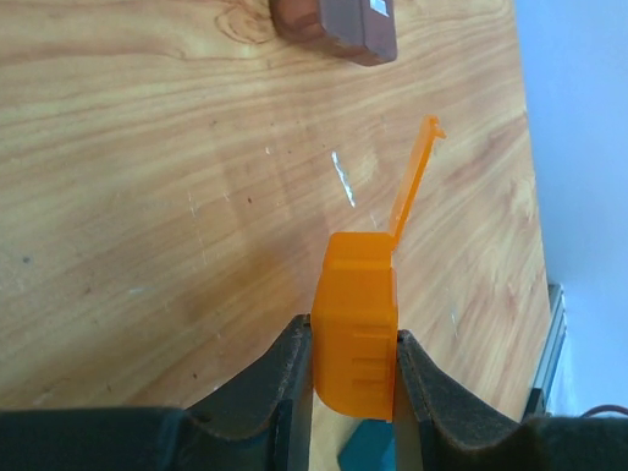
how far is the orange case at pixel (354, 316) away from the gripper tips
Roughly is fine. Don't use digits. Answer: three centimetres
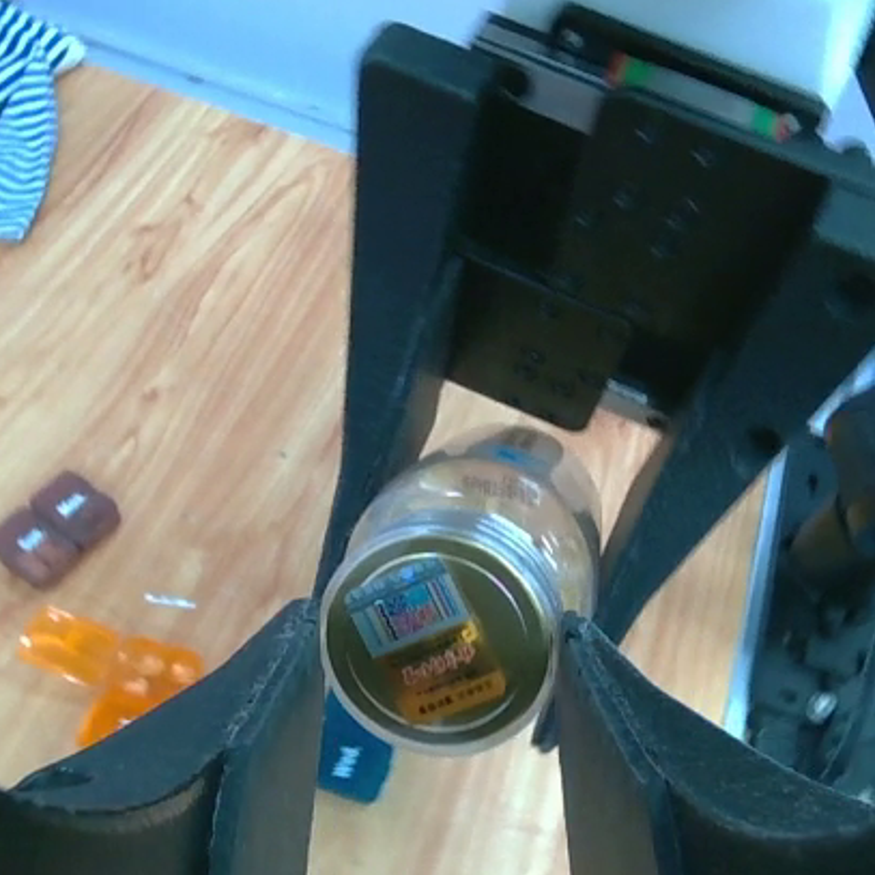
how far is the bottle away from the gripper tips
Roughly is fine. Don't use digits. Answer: two centimetres
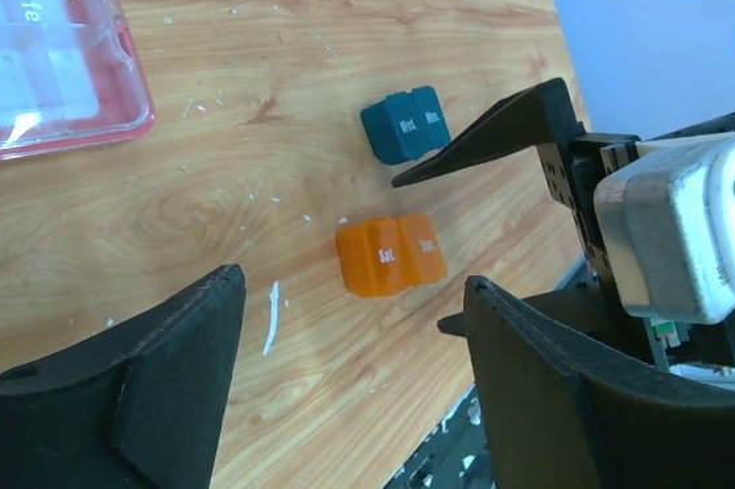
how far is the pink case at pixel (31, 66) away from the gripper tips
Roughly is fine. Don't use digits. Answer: thirteen centimetres
